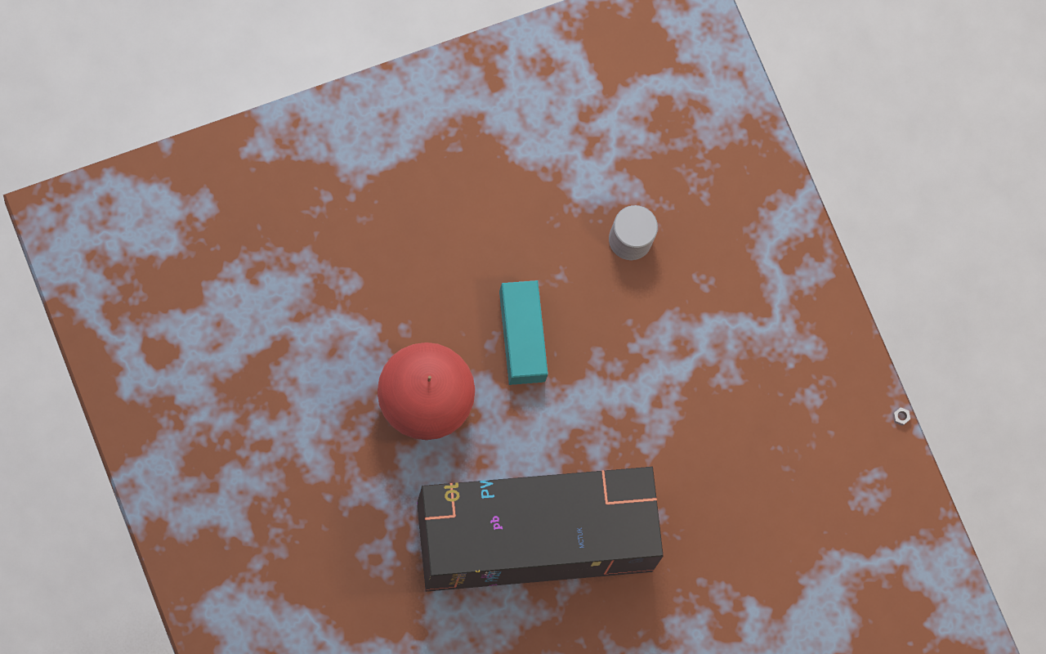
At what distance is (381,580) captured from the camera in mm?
2693

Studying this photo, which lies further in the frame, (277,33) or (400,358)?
(277,33)

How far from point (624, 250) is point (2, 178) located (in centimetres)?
98.6

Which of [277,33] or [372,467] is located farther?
[277,33]

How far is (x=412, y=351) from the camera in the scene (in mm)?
2681

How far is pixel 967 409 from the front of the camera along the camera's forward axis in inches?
138.91

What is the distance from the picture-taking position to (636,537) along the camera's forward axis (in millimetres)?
2650

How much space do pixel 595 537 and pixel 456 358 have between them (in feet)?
0.62

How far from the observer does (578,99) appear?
2820mm

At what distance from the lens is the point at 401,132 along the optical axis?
110.15 inches

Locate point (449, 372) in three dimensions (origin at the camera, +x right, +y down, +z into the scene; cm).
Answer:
(-6.0, 3.8, 267.1)

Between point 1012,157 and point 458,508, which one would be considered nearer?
point 458,508

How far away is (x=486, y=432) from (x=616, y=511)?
0.486 feet

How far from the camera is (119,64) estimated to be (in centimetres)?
354.4

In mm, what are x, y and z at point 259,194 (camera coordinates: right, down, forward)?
(-226, -113, 2771)

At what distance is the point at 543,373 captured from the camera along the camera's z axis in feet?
8.94

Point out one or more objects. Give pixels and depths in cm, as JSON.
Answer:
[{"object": "nut", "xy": [905, 413], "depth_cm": 276.8}, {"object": "box", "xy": [539, 528], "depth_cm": 264.5}]

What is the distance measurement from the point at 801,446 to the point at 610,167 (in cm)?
29.5
